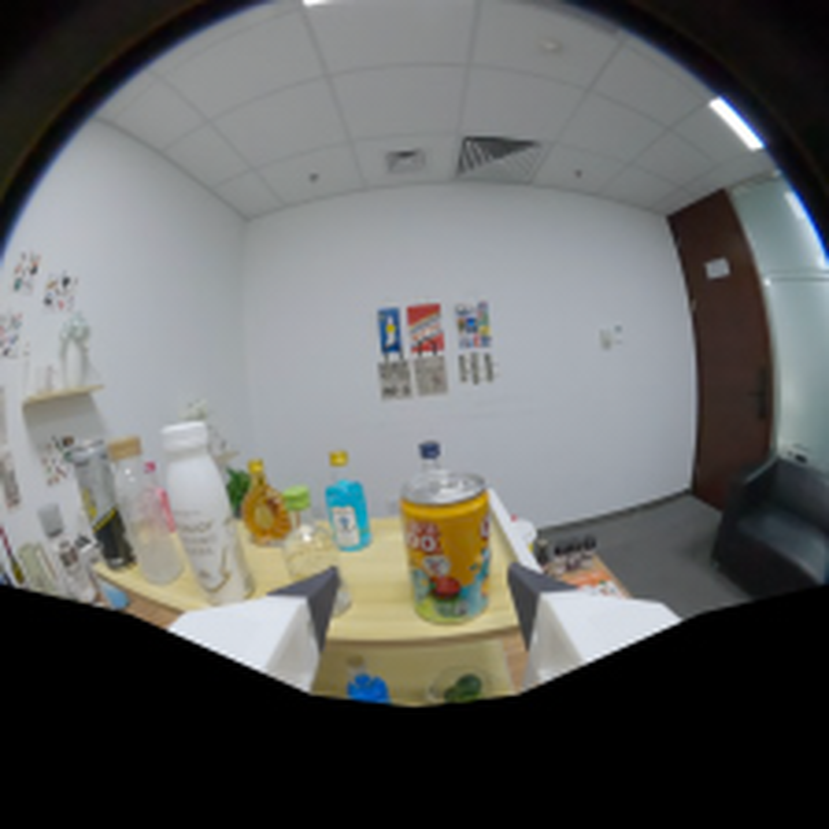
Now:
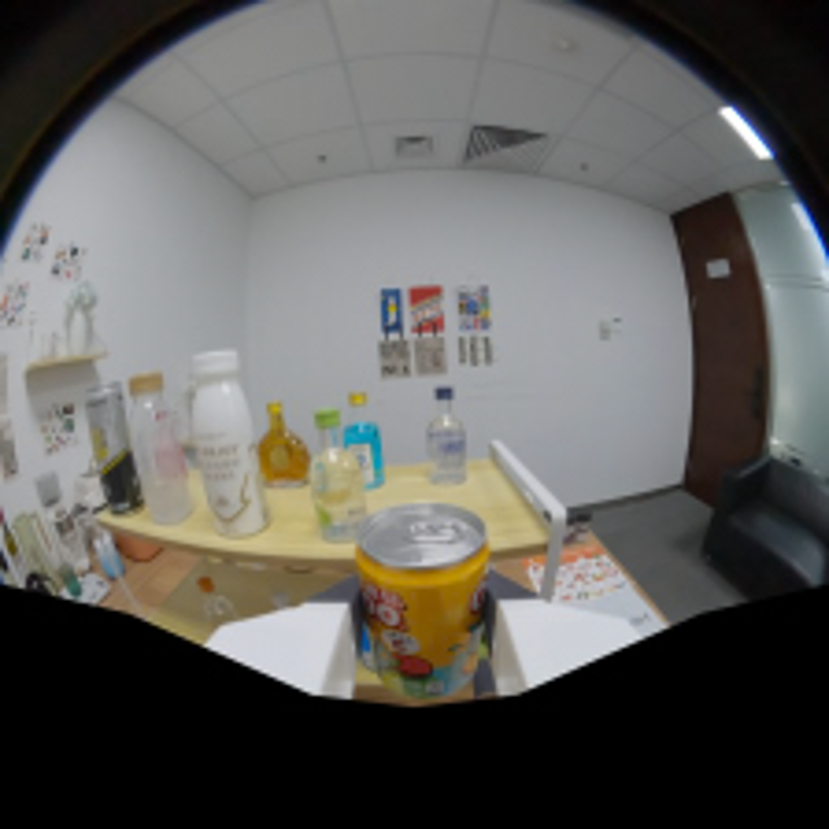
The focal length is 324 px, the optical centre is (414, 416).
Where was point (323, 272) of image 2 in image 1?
[320, 293]
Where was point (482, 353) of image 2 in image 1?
[484, 371]
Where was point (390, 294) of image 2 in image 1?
[388, 314]
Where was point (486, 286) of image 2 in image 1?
[485, 302]
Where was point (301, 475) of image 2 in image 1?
[285, 535]
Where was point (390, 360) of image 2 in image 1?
[390, 382]
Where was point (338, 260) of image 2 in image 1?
[334, 282]
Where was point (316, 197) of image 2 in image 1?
[309, 218]
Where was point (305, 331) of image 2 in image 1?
[303, 354]
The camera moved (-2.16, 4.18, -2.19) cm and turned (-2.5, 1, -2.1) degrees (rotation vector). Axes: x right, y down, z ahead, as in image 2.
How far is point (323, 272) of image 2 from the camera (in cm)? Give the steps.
In image 1: (320, 293)
Lens distortion: too large to triangulate
Estimated depth ≈ 189.9 cm
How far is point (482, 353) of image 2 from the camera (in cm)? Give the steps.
In image 1: (484, 371)
Lens distortion: small
Corrected for the turn = (484, 371) rotated by (2.5, -1, 2.1) degrees = (480, 359)
Parallax in y = 359 - 353 = 6 px, too small to triangulate
Estimated depth ≈ 198.5 cm
